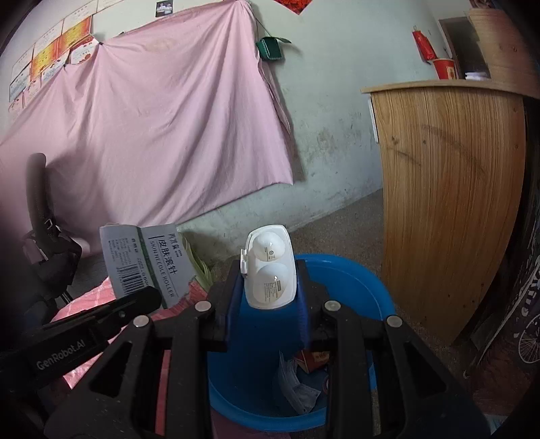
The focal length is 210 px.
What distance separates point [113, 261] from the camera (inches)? Roughly 4.6 in from the viewpoint.
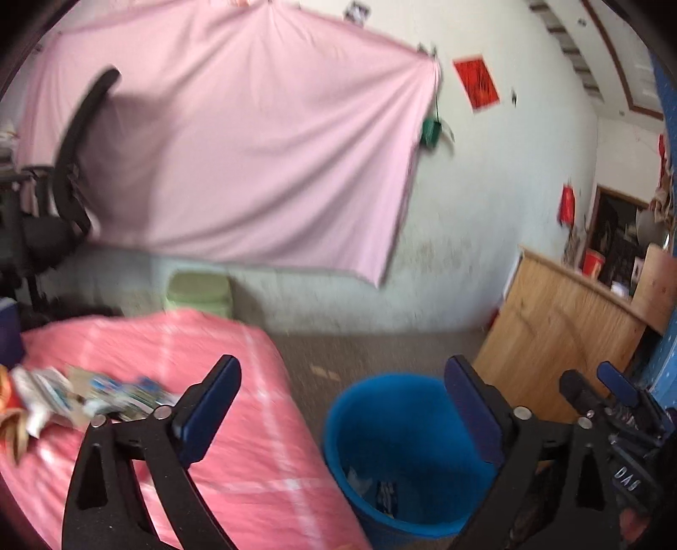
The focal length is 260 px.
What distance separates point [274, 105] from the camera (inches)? Roughly 29.6 in from the viewpoint.
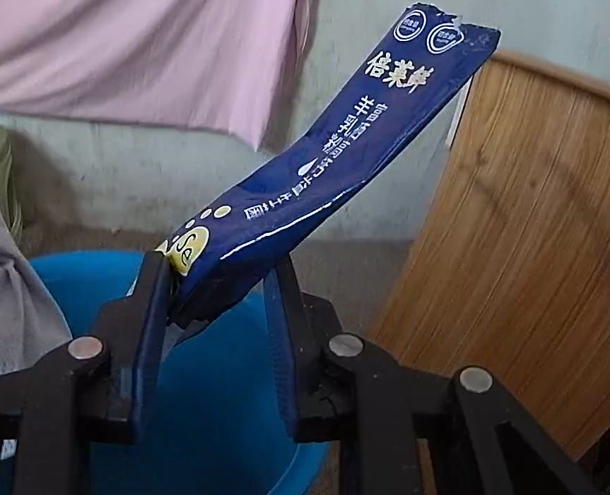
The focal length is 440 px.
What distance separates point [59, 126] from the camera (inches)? Roughly 36.0 in from the viewpoint.
